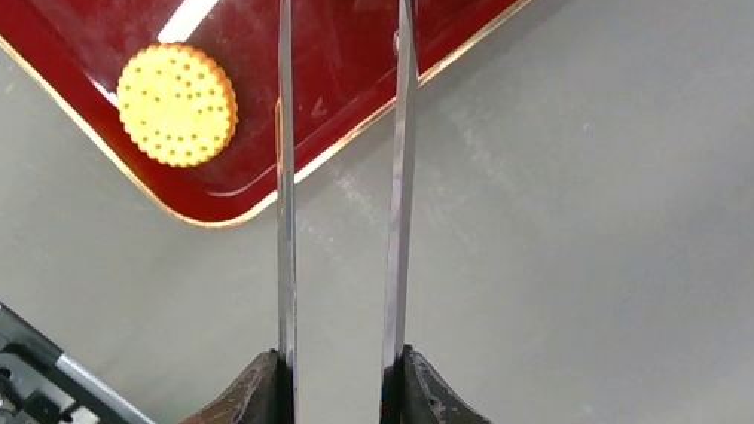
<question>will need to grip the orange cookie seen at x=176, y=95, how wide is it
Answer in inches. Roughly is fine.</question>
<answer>2</answer>
